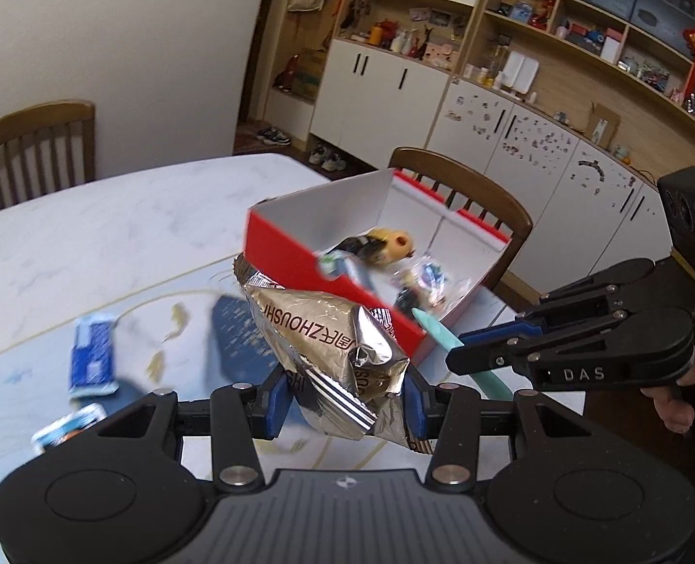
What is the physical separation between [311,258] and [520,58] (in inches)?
87.06

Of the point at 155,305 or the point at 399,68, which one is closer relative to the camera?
the point at 155,305

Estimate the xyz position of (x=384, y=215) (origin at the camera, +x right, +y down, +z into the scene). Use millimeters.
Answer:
(59, -107, 580)

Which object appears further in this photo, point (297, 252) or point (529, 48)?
point (529, 48)

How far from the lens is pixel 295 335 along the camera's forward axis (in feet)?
0.428

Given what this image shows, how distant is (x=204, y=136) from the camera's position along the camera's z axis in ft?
4.121

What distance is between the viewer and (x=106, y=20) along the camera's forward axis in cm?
67.9

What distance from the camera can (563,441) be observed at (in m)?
0.063

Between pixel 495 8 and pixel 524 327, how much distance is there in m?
2.261

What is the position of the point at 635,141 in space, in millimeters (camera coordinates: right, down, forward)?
(1644, -805, 1470)

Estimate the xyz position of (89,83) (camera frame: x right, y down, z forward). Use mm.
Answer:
(-788, -609, 779)

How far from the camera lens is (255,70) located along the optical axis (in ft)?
9.011

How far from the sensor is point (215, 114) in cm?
122.5

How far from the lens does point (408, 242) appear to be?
46.6cm

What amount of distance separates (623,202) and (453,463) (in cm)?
199.8

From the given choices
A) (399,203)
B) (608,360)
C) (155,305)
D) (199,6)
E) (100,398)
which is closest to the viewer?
(608,360)

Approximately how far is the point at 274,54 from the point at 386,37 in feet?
3.268

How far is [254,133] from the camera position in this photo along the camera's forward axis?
111.31 inches

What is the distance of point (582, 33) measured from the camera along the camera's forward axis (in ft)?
4.371

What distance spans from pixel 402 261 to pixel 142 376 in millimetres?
342

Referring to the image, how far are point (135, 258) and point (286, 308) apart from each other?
0.357m

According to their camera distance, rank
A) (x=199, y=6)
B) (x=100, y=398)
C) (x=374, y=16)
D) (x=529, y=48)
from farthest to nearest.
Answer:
(x=374, y=16) > (x=529, y=48) > (x=199, y=6) > (x=100, y=398)

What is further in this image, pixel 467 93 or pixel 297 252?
pixel 467 93
